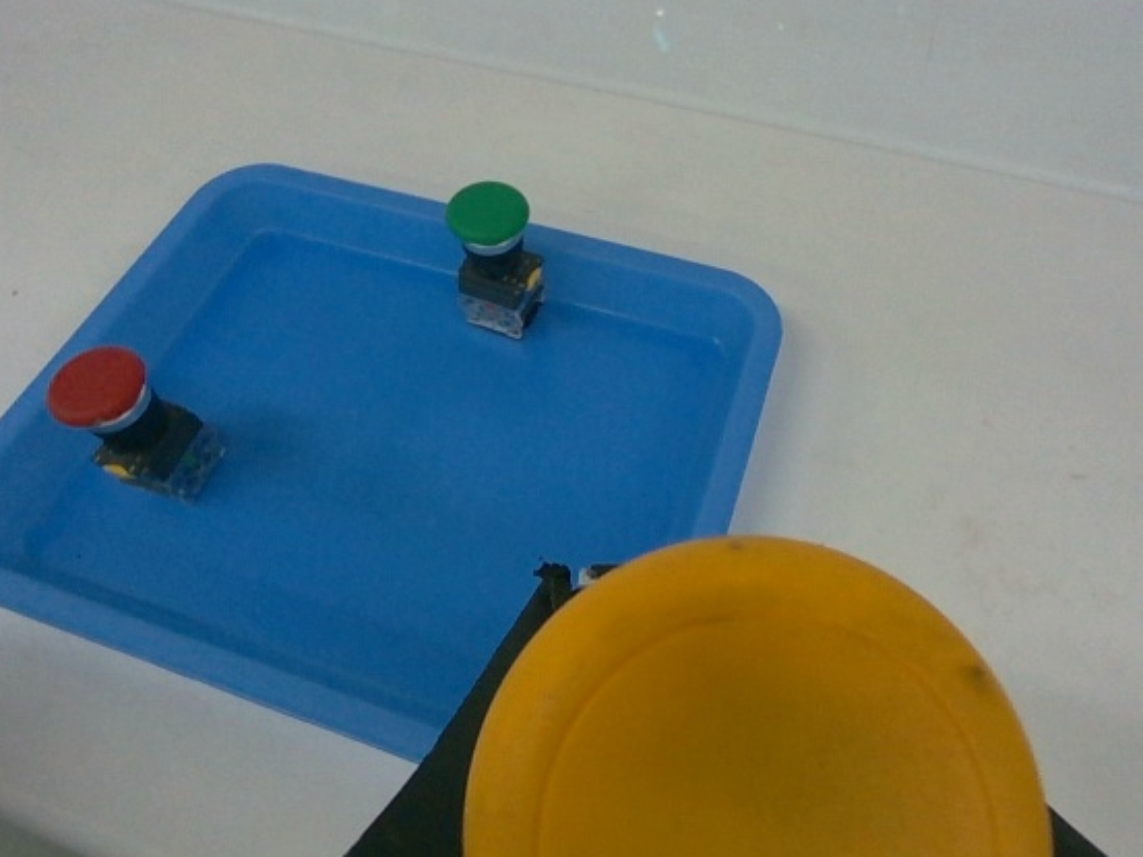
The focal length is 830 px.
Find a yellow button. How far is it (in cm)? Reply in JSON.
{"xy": [759, 732], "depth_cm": 6.4}
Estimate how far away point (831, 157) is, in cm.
51.2
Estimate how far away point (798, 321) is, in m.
0.438
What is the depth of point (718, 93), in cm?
54.1
